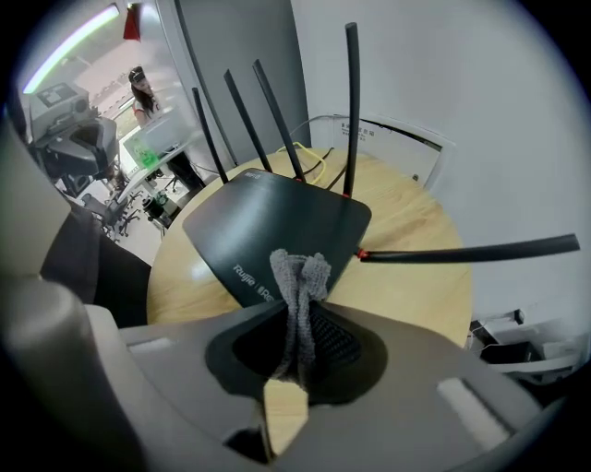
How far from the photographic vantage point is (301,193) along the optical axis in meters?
0.188

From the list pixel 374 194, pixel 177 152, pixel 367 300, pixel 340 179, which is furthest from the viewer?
pixel 177 152

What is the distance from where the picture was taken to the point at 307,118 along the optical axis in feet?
1.795

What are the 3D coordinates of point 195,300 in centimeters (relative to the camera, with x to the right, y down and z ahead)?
(-14.9, 9.9, 16.6)

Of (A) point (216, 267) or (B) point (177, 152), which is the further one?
(B) point (177, 152)

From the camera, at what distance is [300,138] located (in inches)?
23.31

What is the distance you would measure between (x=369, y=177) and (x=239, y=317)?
12.27 inches

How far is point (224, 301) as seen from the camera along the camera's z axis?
0.530ft

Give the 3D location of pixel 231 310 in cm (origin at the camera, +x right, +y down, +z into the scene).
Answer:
(-8.4, 9.8, 15.5)

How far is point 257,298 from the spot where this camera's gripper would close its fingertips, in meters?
0.032

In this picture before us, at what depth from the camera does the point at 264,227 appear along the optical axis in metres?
0.163

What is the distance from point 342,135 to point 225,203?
367mm

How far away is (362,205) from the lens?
16.0cm

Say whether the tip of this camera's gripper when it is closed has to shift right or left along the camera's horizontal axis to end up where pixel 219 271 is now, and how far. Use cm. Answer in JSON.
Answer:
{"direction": "left", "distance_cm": 7.8}

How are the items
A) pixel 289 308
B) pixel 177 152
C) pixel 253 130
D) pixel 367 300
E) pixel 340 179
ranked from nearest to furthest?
pixel 289 308 < pixel 367 300 < pixel 253 130 < pixel 340 179 < pixel 177 152

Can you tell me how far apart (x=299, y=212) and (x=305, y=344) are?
5.30 inches

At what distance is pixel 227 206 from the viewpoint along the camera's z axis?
200 millimetres

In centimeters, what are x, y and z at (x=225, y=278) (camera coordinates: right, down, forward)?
(-7.4, 4.8, 13.3)

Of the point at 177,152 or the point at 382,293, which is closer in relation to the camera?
the point at 382,293

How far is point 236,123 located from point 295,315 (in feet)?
1.693

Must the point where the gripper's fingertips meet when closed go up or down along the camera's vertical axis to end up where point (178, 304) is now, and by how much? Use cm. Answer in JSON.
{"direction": "down", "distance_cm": 5.8}

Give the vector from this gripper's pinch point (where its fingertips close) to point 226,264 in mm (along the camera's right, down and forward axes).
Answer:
(-71, -19, 36)

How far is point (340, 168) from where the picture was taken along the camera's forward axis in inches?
11.35

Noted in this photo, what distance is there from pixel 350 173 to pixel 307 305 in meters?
0.151

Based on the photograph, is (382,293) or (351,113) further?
(382,293)

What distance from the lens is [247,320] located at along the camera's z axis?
64mm
